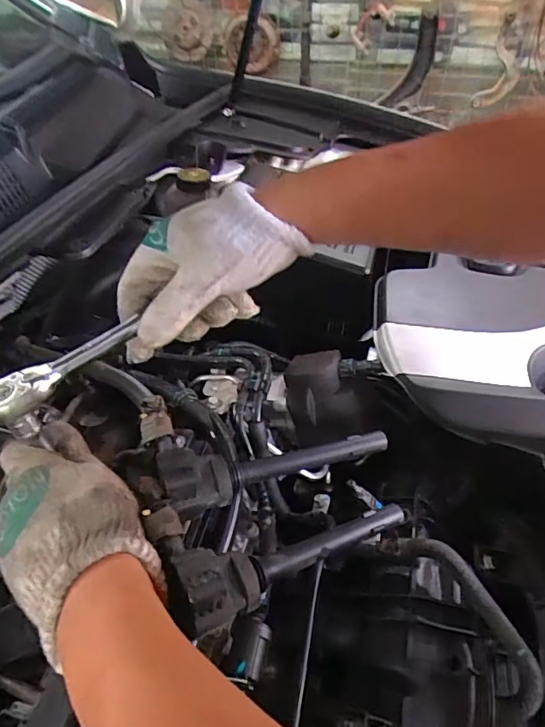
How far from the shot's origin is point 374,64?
2.297 meters

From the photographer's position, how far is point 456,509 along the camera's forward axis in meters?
0.604

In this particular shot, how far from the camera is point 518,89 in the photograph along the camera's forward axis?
1980 mm

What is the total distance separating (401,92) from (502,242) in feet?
7.439

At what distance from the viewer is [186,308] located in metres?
0.330

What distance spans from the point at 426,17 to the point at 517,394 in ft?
7.506

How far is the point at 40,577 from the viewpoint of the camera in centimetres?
28.4

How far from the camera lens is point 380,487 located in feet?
1.524

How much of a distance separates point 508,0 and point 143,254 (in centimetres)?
210.5

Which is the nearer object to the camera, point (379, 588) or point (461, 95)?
point (379, 588)

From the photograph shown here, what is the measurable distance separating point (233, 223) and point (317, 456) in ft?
0.616

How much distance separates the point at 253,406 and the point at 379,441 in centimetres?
11.4

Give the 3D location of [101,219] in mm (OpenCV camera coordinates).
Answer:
(-195, -163, 568)

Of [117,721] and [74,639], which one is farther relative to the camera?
[74,639]

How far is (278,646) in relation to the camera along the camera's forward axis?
1.388ft

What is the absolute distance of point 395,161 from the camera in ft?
0.994

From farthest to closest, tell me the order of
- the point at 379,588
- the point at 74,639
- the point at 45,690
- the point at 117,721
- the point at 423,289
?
the point at 423,289 > the point at 379,588 > the point at 45,690 > the point at 74,639 > the point at 117,721

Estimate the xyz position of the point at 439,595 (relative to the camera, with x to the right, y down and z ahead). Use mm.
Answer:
(128, 178, 383)

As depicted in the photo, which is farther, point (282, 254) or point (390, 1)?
point (390, 1)

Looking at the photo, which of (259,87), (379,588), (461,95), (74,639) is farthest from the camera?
(461,95)

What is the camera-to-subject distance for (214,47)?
2483mm

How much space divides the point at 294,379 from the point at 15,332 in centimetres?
48.4

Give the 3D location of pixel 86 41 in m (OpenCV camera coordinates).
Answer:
(-0.358, -0.618, 0.961)
